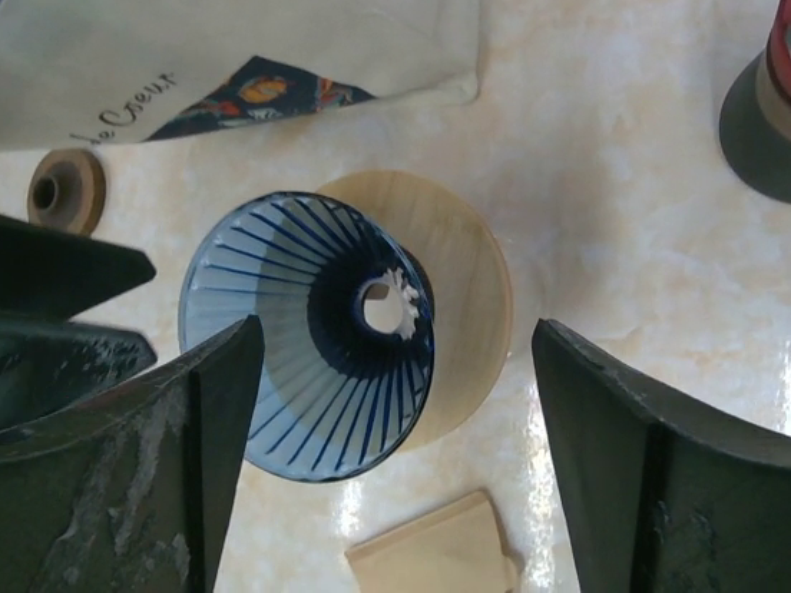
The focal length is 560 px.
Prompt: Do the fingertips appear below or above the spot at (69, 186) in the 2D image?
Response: Below.

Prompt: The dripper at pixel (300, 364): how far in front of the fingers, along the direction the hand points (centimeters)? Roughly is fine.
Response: 3 centimeters.

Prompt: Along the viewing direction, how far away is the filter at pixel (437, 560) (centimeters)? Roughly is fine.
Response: 36 centimeters.

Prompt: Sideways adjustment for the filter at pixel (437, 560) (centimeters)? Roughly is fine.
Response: 2 centimeters right.

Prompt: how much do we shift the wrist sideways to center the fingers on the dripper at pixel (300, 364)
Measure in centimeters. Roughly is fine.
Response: 4 centimeters left.

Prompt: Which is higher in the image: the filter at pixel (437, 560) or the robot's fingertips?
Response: The robot's fingertips.

